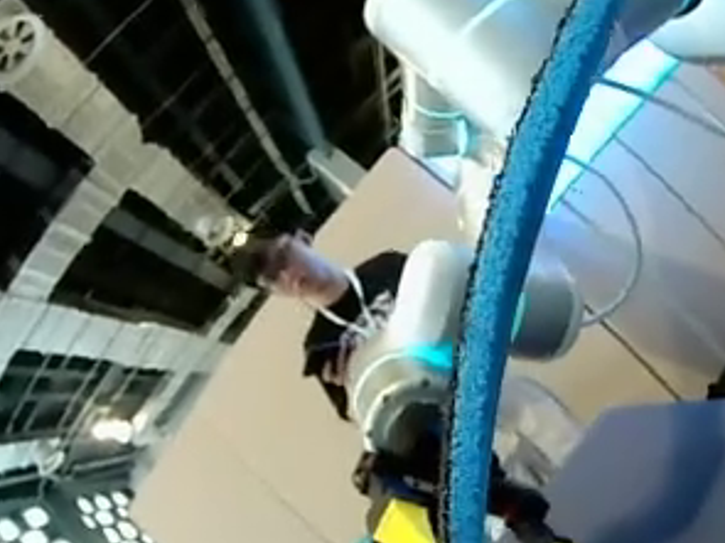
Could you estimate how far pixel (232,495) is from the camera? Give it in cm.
233.7 cm

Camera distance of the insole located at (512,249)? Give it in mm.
68 mm

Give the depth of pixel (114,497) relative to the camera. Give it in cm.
613.7 cm

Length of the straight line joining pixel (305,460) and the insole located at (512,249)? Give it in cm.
240.1 cm

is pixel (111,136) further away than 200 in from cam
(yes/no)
no

